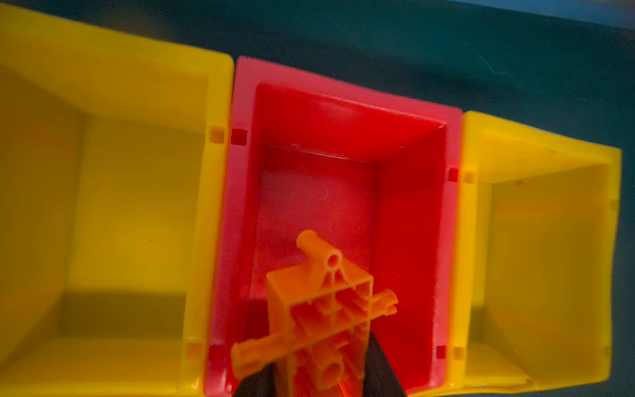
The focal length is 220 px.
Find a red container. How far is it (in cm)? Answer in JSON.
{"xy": [342, 157], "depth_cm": 18.4}
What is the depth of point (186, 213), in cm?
16.7
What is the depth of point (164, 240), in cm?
16.4
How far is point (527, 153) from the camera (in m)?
0.151
